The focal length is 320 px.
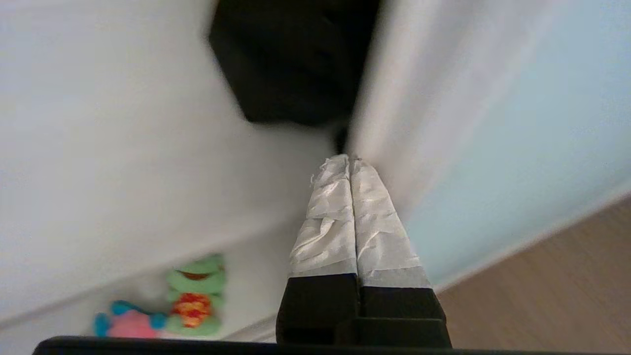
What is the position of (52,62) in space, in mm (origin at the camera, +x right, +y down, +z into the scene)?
(-361, -163, 430)

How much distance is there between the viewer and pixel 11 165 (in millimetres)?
370

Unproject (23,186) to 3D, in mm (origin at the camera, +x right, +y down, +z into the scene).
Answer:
(-334, 4, 359)

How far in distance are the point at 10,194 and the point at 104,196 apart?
9.7 centimetres

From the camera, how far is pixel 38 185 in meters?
0.363

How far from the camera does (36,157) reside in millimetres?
380

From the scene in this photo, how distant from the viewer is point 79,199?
361 mm

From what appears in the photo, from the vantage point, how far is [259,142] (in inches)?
17.35

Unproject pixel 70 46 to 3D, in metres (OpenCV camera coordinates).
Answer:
(-0.344, -0.190, 0.440)

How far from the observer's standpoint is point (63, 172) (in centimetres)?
37.5

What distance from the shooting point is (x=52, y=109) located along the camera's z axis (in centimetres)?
41.6

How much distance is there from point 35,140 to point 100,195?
0.121m

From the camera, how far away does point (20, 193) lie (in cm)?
35.4

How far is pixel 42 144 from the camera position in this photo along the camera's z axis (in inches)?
15.36
